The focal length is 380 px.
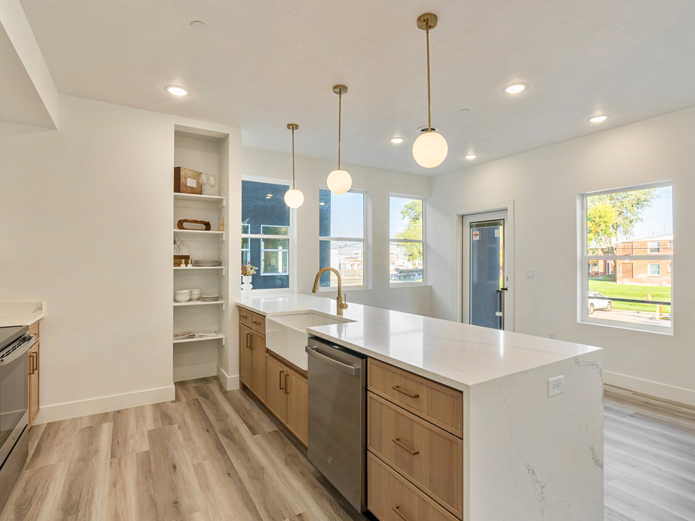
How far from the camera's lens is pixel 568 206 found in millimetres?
4159

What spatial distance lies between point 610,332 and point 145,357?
4.52 m

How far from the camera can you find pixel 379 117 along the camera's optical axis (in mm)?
3564

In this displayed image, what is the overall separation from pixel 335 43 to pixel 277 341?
6.79ft

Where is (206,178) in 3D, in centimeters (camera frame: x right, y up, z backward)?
(-143, 84, -387)

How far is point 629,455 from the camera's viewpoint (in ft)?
7.86

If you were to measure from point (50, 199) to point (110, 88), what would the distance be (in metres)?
1.00

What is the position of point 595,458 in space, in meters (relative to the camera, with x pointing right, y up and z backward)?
(1.09, -0.87, -1.63)

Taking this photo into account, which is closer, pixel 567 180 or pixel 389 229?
pixel 567 180

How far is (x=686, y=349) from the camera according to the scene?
3254mm

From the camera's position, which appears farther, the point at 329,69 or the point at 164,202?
the point at 164,202

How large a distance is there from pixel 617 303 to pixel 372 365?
3462 mm

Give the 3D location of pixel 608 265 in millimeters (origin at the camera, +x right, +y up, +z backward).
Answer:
(2776, -52, -3926)

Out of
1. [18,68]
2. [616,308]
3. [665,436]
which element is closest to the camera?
[18,68]

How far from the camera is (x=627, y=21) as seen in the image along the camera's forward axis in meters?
2.07

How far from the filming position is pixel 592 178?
12.9 ft

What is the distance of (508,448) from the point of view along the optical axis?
1338 mm

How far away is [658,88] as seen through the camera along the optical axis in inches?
113

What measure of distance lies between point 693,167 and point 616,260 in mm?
1067

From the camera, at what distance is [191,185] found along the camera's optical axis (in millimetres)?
3735

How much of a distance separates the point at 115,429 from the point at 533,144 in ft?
16.2

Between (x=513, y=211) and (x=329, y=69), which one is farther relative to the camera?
(x=513, y=211)

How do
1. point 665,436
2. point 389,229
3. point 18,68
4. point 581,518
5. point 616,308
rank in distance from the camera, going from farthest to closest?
point 389,229, point 616,308, point 665,436, point 18,68, point 581,518
